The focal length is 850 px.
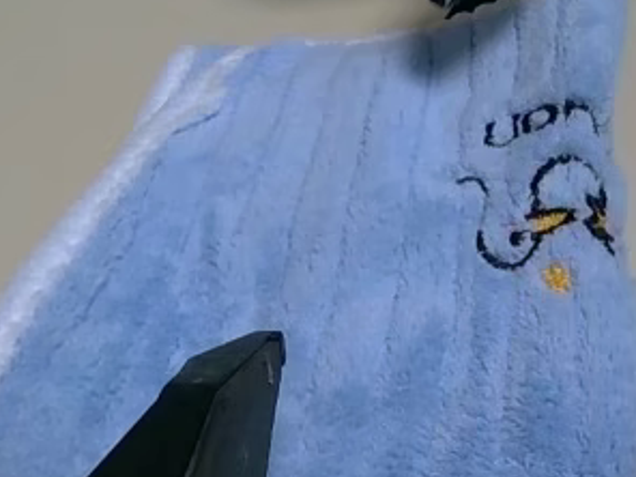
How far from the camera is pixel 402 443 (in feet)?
0.504

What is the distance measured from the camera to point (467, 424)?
15.0 cm

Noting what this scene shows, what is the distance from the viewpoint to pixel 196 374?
0.334ft

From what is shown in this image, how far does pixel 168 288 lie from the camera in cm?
19.1

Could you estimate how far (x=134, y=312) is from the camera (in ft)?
0.615

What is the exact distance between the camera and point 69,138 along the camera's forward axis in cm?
27.2

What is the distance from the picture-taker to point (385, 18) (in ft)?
1.036

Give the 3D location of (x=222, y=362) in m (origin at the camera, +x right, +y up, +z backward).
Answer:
(-0.011, -0.015, -0.106)

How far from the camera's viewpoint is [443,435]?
0.151m

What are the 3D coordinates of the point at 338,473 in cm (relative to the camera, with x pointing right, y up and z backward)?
(0.4, -4.3, -15.5)

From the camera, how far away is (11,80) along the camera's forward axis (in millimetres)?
298

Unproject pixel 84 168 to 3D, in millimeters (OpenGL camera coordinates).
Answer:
(-67, 20, -260)
